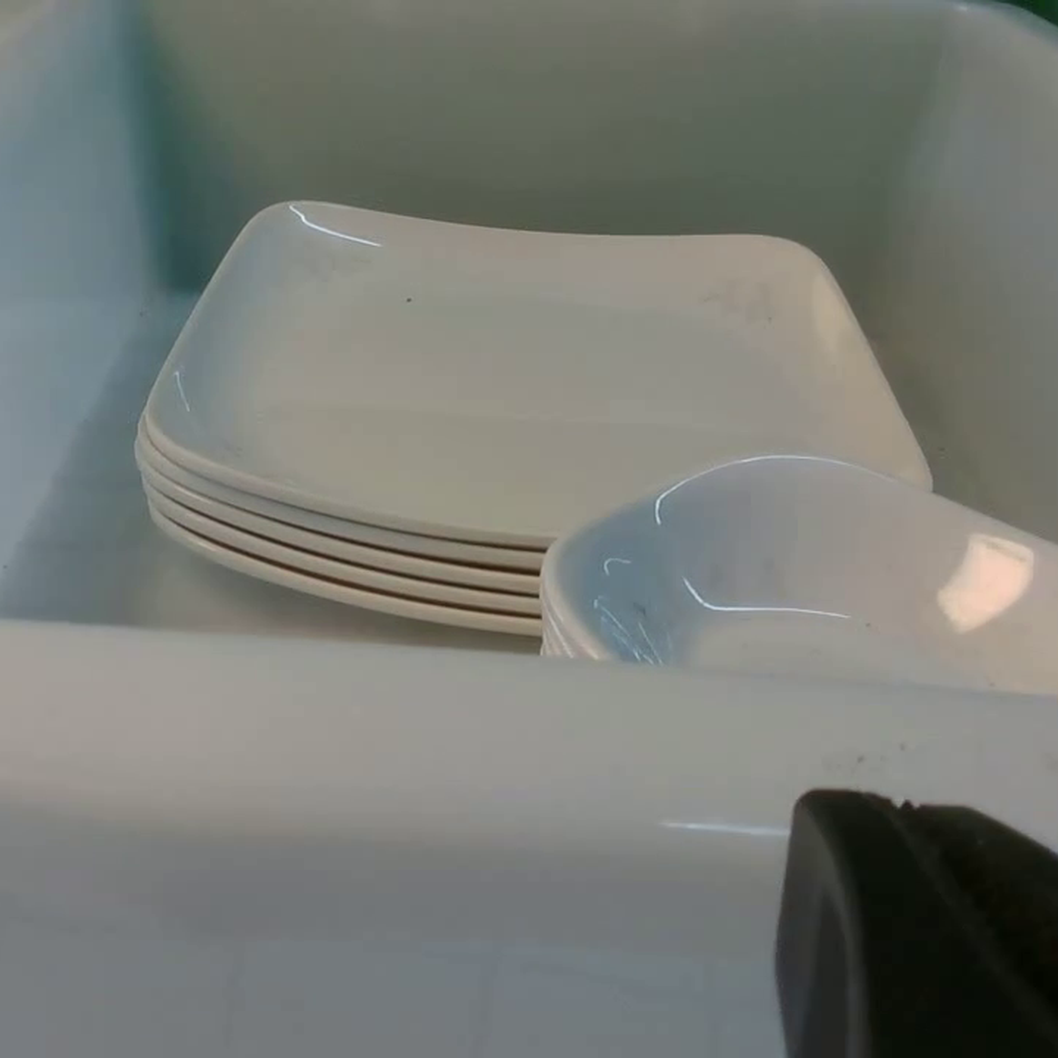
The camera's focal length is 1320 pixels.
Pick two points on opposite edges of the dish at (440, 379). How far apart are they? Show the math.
Actual size ~ 23.8 cm
Opposite edges: (171, 357), (899, 410)
Apparent size = sqrt((899 - 171)**2 + (410 - 357)**2) = 730 px
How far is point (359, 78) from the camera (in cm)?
56.4
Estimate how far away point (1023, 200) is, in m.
0.471
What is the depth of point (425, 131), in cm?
57.6
